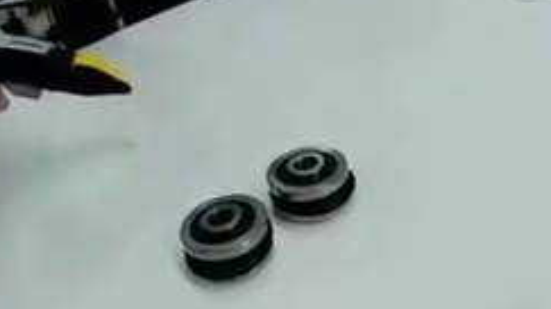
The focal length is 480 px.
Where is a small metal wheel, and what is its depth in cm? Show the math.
Pixel: (227, 235)
Edges: (185, 251), (271, 222)
Size in pixels = sqrt((271 - 185)**2 + (251 - 222)**2) = 91 px
Real size ~ 4.0 cm
Distance = focal length * real size / size in pixels = 480 * 4.0 / 91 = 21.1 cm
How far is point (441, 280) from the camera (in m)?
0.179
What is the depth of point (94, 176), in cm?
33.3
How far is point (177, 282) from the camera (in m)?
0.222
